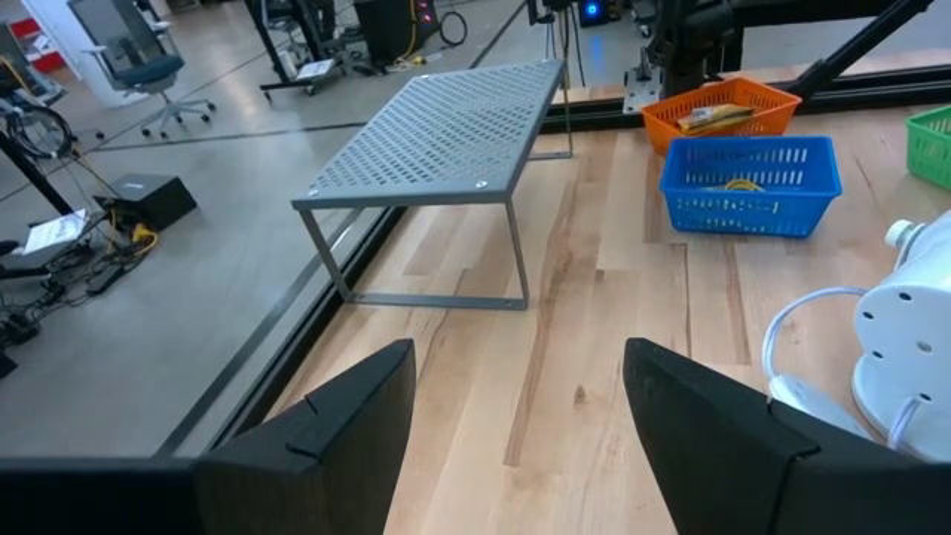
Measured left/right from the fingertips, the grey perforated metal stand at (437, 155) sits 52 mm to the left.
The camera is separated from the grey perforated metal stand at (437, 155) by 463 mm.
